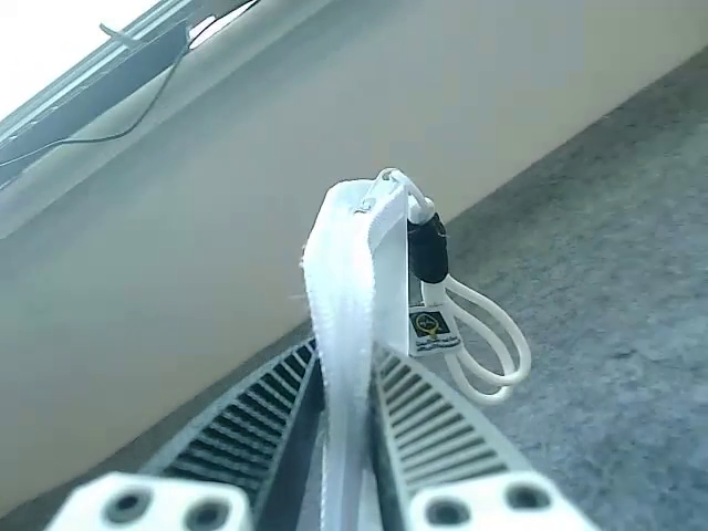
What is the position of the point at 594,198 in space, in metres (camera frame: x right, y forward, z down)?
(0.203, 0.422, -0.056)

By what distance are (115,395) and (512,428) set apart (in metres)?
0.437

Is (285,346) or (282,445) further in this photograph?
(285,346)

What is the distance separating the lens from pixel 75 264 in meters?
0.485

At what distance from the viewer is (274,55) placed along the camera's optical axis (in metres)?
0.439

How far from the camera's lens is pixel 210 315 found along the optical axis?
528 millimetres

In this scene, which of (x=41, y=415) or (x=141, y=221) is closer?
(x=141, y=221)

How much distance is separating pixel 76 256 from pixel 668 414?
48.9 centimetres

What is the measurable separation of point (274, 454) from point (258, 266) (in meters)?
0.434

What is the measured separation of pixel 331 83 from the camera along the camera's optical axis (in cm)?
46.0

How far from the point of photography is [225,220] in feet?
1.618

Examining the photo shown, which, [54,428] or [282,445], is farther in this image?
[54,428]

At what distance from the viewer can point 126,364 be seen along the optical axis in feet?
1.757

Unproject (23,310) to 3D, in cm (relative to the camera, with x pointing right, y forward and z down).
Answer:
(-32.5, 49.5, 4.5)

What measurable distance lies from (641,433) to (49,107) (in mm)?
945

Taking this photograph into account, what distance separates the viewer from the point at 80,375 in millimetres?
533

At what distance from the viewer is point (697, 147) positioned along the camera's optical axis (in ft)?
1.319
